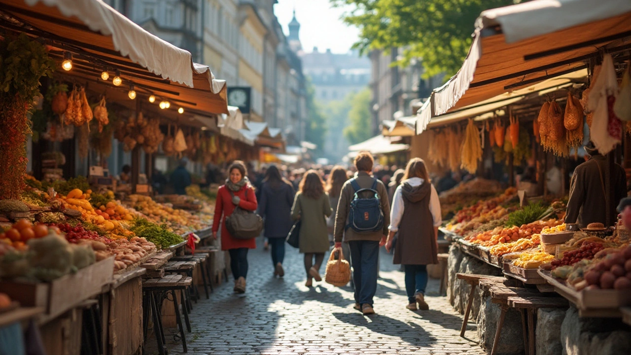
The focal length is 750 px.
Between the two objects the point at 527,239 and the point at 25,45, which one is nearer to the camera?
the point at 25,45

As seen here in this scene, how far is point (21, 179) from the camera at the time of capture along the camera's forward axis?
26.0 ft

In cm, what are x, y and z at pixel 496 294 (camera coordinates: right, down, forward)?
(172, 111, 710)

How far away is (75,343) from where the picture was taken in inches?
223

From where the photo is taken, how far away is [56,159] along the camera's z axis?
11.9 m

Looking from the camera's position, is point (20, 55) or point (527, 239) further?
point (527, 239)

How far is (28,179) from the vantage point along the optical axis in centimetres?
980

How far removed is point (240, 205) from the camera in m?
11.4

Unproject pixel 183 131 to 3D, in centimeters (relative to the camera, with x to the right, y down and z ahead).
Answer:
(-320, -110, 1803)

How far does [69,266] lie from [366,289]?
5659 mm

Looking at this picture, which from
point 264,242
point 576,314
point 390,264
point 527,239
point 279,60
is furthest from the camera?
point 279,60

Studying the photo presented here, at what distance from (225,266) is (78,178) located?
12.5 feet

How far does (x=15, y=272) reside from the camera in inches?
185

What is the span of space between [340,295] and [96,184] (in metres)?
4.37

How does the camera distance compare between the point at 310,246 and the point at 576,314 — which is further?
the point at 310,246

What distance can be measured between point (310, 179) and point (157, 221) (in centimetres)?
268

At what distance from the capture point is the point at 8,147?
7637 millimetres

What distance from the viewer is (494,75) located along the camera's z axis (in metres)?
7.57

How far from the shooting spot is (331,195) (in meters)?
13.8

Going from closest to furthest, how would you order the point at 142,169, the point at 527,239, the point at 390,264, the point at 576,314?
the point at 576,314 → the point at 527,239 → the point at 390,264 → the point at 142,169

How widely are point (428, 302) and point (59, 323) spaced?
23.7ft

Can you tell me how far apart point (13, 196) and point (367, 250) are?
4498 millimetres

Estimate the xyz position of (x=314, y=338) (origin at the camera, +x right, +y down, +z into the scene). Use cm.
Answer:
(-1, 183, 844)
